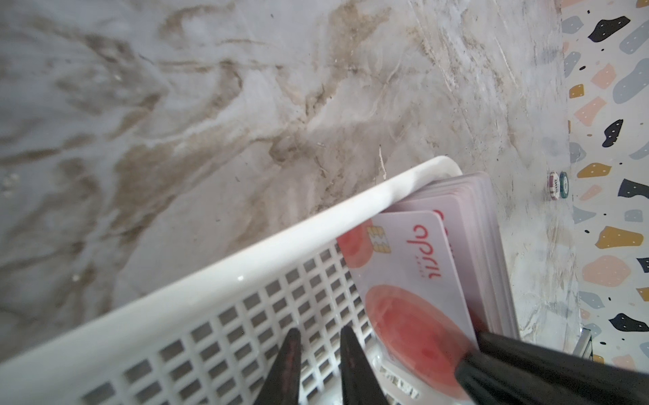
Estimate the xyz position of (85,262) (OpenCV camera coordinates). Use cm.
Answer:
(-7.0, 1.4, 6.7)

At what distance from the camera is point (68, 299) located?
0.213 feet

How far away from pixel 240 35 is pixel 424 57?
13.4 centimetres

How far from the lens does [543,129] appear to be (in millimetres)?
316

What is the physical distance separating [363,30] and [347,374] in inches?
6.25

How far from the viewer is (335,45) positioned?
0.120m

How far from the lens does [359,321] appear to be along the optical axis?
12.1 centimetres

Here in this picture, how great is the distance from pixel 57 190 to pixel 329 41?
12.3cm

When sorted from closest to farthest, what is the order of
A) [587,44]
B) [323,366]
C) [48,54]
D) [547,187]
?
[48,54] → [323,366] → [547,187] → [587,44]

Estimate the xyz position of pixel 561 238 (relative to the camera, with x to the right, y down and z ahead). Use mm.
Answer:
(378, 36, 357)

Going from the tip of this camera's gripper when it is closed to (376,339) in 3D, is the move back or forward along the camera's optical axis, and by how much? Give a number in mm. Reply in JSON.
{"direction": "forward", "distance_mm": 34}

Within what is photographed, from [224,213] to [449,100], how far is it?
0.189 metres

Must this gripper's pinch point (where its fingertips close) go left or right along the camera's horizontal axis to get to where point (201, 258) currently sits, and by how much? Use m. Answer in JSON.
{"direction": "left", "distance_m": 0.043}

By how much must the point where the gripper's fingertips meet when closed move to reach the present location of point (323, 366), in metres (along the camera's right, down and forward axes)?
(0.002, 0.018, 0.015)

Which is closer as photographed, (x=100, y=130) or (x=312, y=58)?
(x=100, y=130)

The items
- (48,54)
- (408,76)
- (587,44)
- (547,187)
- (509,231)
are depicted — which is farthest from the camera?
(587,44)

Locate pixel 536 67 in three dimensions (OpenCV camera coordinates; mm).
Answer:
(290, -183, 306)

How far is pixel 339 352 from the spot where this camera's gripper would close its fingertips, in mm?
27

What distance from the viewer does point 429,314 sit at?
0.286ft

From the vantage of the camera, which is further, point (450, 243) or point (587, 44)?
point (587, 44)

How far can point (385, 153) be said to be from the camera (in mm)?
139

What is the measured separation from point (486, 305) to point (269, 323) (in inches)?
3.30

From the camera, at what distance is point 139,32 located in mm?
75

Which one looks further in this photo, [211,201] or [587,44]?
[587,44]

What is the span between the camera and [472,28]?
206mm

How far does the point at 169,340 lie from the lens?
76 mm

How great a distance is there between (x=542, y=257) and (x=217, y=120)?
405mm
